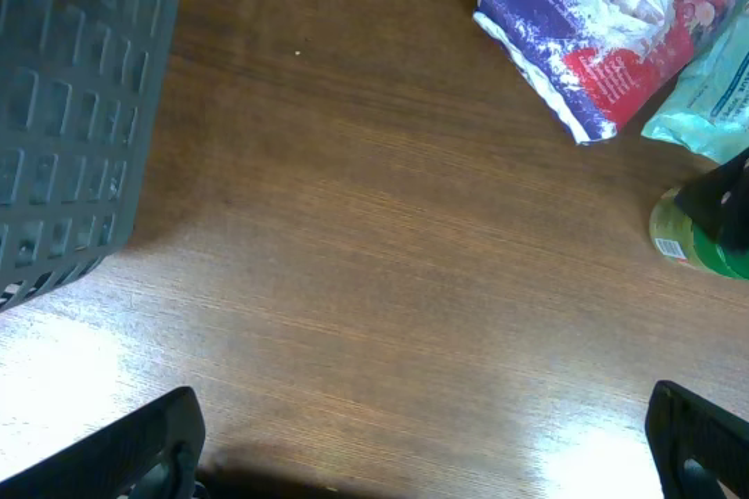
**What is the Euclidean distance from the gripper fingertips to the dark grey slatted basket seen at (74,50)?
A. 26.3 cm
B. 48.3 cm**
A

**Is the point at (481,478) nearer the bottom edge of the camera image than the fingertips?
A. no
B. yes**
B

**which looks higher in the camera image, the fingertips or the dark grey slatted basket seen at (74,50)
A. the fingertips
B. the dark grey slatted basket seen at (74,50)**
B

